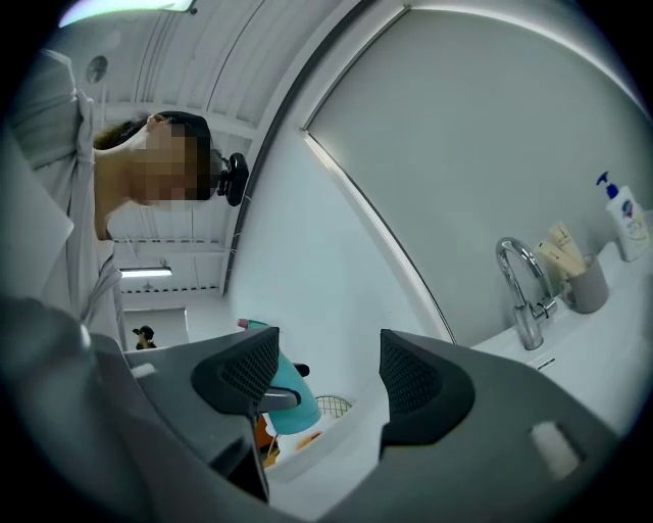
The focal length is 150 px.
- I need to know which of the point at (358, 277) and the point at (325, 392) is farther from the camera.
= point at (325, 392)
- I need to know which of the point at (449, 277) and the point at (236, 247) is farther from the camera.
= point at (236, 247)
- I need to know which of the point at (258, 236) and the point at (348, 170) is farther from the camera.
= point at (258, 236)
- Can you tell how far the point at (388, 305) is from the camera? (in cm) Leave out the unit.
= 48.4
- Please compute the straight-line distance between the point at (236, 247) and the point at (325, 392). (in cm) Leave out the unit.
= 245.8
- Straight-line distance, the point at (348, 170) to the point at (449, 277)? (in cm) Leave out the unit.
= 75.3
